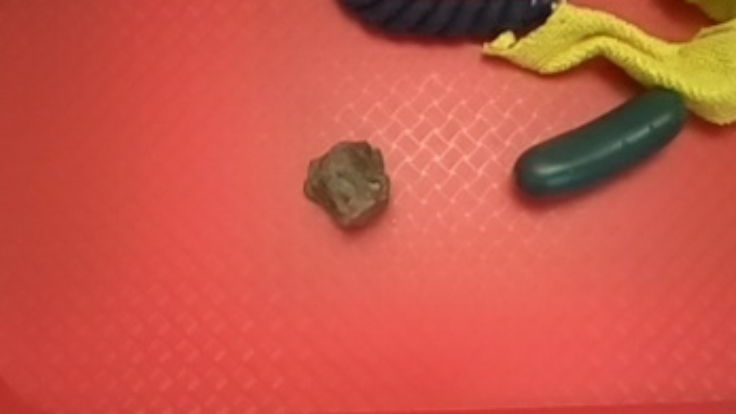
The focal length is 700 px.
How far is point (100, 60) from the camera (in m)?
0.294
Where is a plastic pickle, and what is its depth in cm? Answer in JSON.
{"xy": [599, 145], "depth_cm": 27.3}
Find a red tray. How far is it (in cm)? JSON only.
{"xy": [177, 361], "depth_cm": 28.6}
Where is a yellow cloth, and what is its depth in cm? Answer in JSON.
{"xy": [726, 7], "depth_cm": 28.6}
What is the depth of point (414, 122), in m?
0.293
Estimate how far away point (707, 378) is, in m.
0.288
